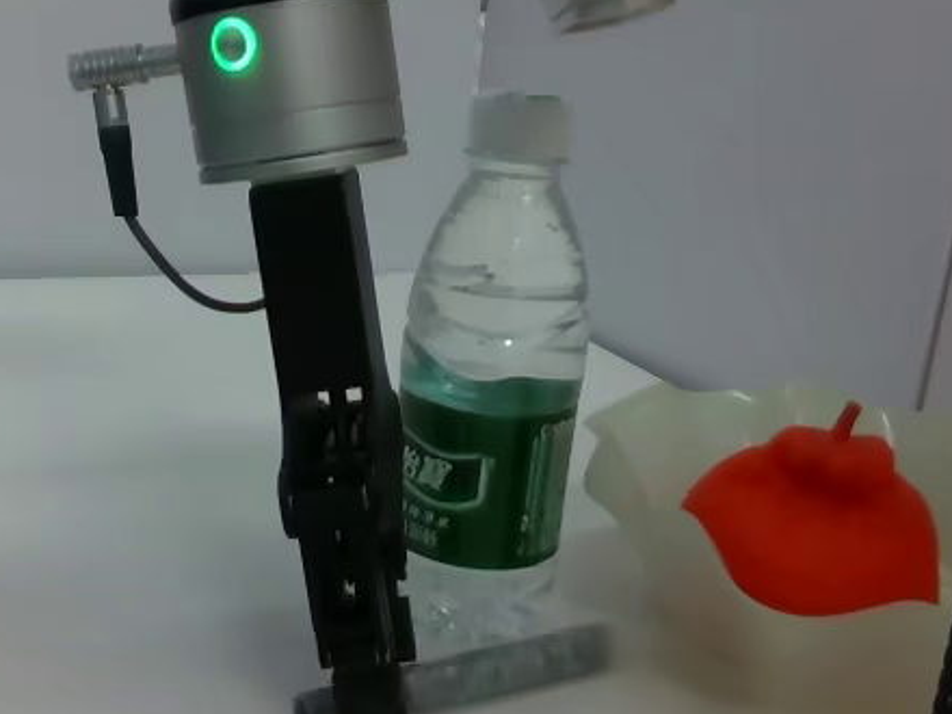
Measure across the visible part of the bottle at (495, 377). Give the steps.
Actual span ≈ 5.6 cm
Endpoints: (402, 365), (578, 389)
Span in pixels = sqrt((578 - 402)^2 + (389 - 365)^2) = 178 px
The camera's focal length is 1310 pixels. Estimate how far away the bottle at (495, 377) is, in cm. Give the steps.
Distance from the camera = focal length * actual span / span in pixels = 1310 * 5.6 / 178 = 41.2 cm
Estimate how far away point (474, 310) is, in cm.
40.3
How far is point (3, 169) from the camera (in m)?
0.81
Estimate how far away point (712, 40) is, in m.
0.69
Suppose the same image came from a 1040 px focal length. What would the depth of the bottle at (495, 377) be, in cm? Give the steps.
Distance from the camera = focal length * actual span / span in pixels = 1040 * 5.6 / 178 = 32.7 cm
